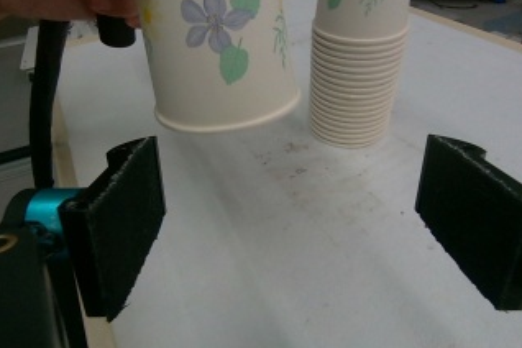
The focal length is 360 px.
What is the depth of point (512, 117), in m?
0.328
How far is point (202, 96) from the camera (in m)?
0.140
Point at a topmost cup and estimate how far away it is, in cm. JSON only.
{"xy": [363, 7], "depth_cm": 23.6}
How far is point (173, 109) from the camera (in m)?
0.149
